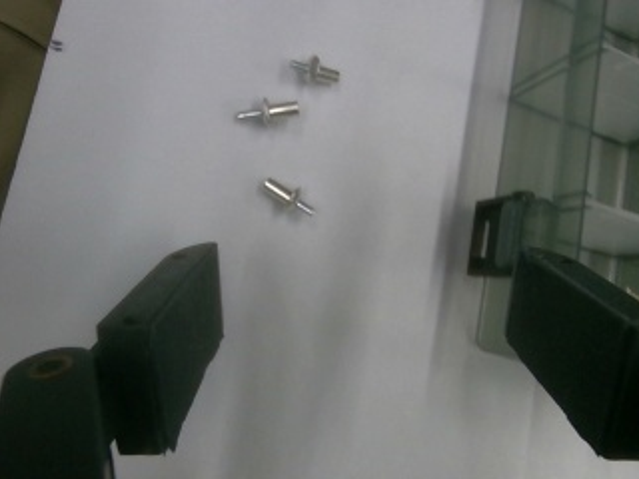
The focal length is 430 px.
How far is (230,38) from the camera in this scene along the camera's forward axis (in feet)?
0.435

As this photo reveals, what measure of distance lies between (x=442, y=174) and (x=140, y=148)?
3.87 inches

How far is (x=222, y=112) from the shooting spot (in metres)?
0.130

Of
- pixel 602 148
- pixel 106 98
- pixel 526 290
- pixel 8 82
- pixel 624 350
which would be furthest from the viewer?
pixel 602 148

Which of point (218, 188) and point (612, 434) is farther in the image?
point (218, 188)

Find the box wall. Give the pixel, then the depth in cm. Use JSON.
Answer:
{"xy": [622, 150], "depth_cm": 17.6}

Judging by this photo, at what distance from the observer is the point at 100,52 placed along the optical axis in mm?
120

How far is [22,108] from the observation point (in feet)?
0.470

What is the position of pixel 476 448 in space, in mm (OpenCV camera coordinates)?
(55, 73, 149)

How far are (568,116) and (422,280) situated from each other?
6.7 cm

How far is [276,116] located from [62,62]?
59 mm

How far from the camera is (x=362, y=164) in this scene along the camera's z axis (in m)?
0.143

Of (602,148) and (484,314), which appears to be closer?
(484,314)

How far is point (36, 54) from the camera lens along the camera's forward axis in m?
0.145

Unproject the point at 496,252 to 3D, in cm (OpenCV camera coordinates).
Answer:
(5.5, 0.4, 13.4)

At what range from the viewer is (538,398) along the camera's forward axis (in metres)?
0.159

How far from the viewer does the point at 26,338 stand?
0.110m
